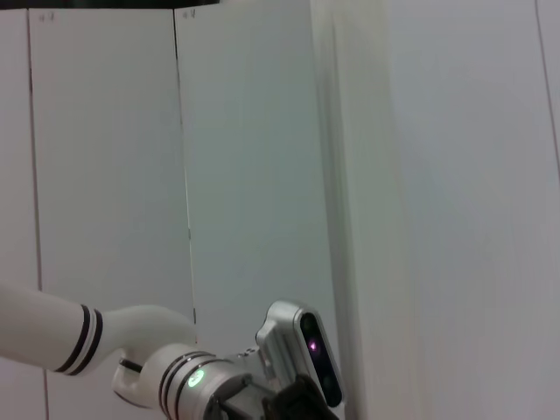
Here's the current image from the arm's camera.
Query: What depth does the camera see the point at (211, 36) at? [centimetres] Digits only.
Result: 135.7
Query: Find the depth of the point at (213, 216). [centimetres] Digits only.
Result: 133.3
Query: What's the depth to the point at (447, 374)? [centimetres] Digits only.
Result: 80.0
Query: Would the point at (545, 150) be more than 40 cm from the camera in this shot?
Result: Yes.
